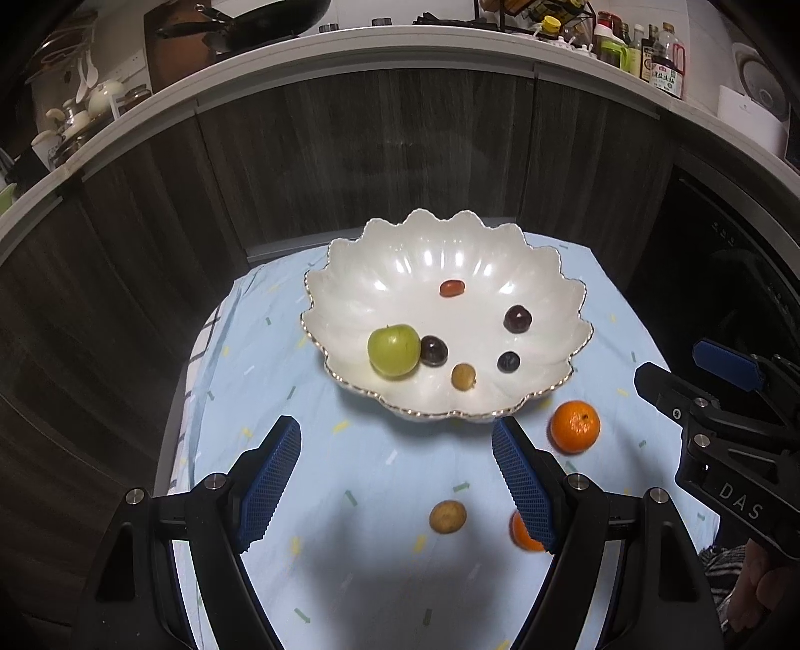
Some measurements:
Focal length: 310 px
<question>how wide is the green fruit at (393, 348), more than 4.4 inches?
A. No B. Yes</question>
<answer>A. No</answer>
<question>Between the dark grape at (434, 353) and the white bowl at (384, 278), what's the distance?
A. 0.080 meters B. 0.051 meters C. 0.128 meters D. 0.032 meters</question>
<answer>C. 0.128 meters</answer>
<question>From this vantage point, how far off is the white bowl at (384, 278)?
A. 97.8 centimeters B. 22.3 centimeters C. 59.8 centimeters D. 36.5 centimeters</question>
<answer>D. 36.5 centimeters</answer>
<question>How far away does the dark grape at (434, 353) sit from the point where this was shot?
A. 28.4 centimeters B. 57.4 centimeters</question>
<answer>A. 28.4 centimeters</answer>
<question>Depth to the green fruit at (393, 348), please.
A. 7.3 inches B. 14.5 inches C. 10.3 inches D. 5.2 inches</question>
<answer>C. 10.3 inches</answer>
